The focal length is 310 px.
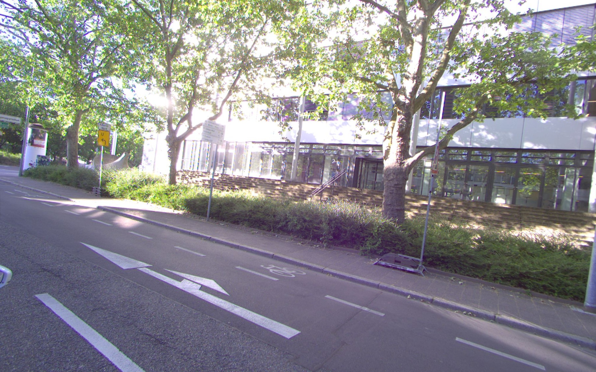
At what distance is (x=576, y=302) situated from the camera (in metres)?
6.03

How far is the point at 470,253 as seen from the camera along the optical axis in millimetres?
7371

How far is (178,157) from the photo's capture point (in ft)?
46.6

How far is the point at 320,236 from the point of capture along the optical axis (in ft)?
30.2

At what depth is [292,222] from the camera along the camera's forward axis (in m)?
9.39

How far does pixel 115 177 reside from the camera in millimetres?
15405

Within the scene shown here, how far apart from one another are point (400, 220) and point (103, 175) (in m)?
15.0

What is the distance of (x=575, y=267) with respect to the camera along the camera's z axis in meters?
6.49

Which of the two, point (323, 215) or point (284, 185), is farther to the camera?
point (284, 185)

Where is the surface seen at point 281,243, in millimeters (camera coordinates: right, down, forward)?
(-511, 1380, 8864)

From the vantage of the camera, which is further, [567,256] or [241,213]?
[241,213]

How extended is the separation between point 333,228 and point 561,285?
16.9ft

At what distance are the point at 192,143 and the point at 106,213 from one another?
73.7 feet

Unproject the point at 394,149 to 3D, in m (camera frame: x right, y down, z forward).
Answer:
(2.71, -1.23, 8.69)

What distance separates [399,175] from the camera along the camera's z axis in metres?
8.54

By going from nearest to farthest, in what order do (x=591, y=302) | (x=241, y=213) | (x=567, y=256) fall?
(x=591, y=302), (x=567, y=256), (x=241, y=213)

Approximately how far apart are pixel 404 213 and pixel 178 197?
8.96 m

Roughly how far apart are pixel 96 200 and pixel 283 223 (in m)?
9.59

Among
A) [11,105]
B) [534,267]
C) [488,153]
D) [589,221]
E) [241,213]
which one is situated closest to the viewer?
[534,267]

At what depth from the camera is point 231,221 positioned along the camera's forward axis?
10.9m

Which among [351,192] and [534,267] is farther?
[351,192]

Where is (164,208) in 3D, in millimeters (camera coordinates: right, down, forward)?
(-5725, 581, 13006)

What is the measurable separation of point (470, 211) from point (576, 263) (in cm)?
744
